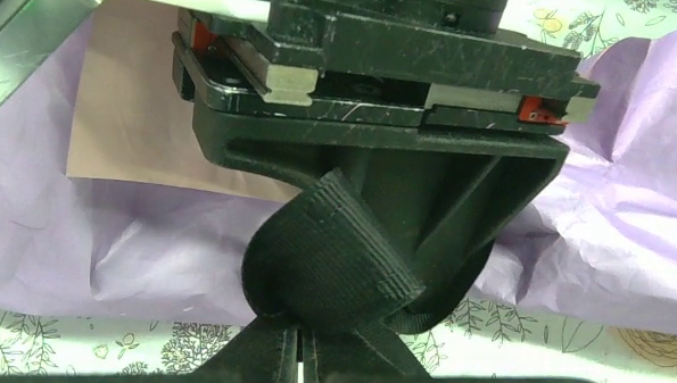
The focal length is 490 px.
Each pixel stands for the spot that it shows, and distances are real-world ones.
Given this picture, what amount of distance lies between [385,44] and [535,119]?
5.4cm

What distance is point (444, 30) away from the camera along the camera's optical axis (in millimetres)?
103

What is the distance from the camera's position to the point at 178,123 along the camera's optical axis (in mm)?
157

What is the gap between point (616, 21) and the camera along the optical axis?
0.989 ft

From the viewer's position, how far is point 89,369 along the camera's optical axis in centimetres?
21.4

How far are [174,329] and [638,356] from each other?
201mm

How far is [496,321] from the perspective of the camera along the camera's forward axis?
213mm

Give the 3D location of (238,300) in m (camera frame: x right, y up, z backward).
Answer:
(-0.040, -0.044, -0.193)

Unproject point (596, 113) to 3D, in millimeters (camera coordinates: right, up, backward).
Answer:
(108, 32, -212)

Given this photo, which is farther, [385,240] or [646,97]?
[646,97]

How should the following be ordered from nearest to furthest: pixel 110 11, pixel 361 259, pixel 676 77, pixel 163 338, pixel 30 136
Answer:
pixel 361 259 → pixel 110 11 → pixel 30 136 → pixel 676 77 → pixel 163 338

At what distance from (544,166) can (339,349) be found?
86mm

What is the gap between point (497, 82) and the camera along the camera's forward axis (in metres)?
0.110

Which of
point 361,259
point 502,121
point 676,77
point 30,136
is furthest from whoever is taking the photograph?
point 676,77

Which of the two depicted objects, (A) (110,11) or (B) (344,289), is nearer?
(B) (344,289)

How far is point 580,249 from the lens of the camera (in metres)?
0.166

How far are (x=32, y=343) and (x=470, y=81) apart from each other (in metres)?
0.230

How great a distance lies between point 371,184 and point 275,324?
0.163ft

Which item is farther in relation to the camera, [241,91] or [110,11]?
[110,11]

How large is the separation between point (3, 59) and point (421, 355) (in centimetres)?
18.1

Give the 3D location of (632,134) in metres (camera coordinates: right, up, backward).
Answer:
(0.118, 0.023, -0.204)

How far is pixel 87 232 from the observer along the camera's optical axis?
0.177 meters

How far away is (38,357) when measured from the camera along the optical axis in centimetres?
21.8
